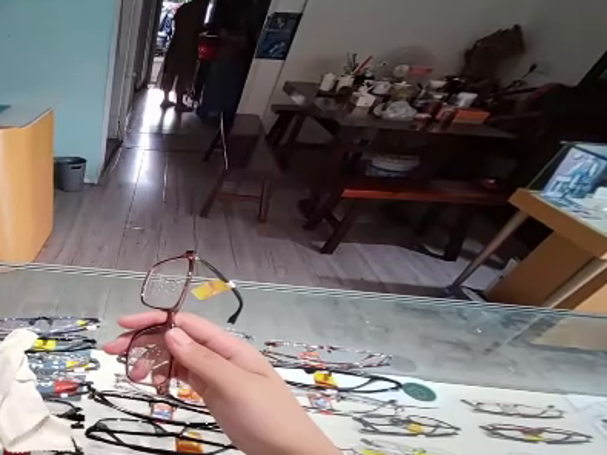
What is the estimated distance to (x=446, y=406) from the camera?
2.910 feet

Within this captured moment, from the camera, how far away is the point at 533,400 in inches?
39.19

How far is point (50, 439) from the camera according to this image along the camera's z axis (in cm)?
32.6

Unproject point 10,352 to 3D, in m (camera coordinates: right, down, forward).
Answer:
(-0.262, 0.149, 0.388)

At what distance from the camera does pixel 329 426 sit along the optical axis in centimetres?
75.6

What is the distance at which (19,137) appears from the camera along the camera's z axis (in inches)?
69.11

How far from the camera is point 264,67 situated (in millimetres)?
5016

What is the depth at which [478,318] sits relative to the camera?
4.052 ft

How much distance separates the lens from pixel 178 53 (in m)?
5.92

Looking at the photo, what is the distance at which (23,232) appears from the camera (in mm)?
1940
